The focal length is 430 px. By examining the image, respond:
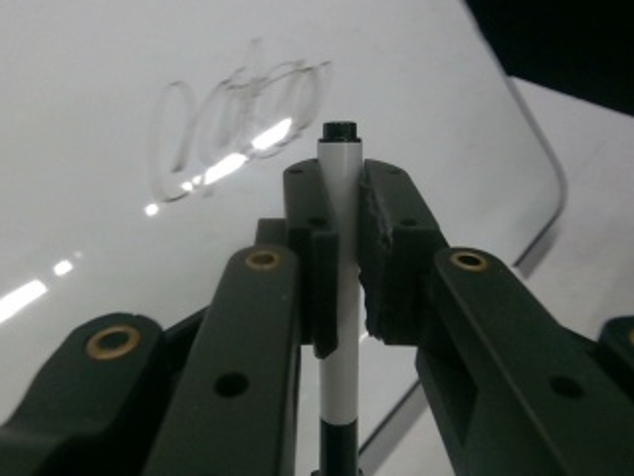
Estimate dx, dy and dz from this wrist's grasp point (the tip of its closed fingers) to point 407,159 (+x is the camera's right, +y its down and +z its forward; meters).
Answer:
(0.050, -0.042, 0.151)

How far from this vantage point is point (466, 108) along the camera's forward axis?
293mm

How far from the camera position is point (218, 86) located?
0.692 feet

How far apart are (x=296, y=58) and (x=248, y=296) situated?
19.6cm

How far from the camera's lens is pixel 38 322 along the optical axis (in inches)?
6.26

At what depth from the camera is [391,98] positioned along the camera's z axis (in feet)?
0.86

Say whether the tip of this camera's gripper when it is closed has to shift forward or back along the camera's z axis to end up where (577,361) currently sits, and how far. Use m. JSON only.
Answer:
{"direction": "back", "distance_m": 0.050}

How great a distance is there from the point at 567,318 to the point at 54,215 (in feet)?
1.02

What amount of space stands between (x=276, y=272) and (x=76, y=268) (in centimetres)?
12.6

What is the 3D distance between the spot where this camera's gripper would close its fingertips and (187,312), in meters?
0.10

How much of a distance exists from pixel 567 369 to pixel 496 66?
315 mm

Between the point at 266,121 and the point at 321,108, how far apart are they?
36 millimetres

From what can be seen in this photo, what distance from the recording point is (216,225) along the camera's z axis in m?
0.20

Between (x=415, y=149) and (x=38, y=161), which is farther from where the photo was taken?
(x=415, y=149)

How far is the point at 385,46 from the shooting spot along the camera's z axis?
267 millimetres

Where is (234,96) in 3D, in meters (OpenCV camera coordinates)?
(-0.041, -0.071, 0.214)

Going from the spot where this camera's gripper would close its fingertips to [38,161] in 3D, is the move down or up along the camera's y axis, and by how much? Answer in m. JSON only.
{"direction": "up", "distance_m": 0.026}

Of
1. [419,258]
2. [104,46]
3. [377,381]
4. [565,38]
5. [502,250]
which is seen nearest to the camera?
[419,258]

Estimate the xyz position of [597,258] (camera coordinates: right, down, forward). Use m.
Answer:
(0.215, 0.016, 0.329)

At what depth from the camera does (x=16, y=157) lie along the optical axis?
16.6 centimetres

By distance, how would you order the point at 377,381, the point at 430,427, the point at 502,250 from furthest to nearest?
the point at 502,250 > the point at 430,427 > the point at 377,381

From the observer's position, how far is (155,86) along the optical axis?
19.6 centimetres

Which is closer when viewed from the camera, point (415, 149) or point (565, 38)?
point (415, 149)

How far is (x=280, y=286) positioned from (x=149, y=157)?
14.1cm

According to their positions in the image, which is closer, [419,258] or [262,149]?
[419,258]

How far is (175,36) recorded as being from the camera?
0.20m

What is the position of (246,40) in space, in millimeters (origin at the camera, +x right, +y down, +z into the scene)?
(-37, -103, 223)
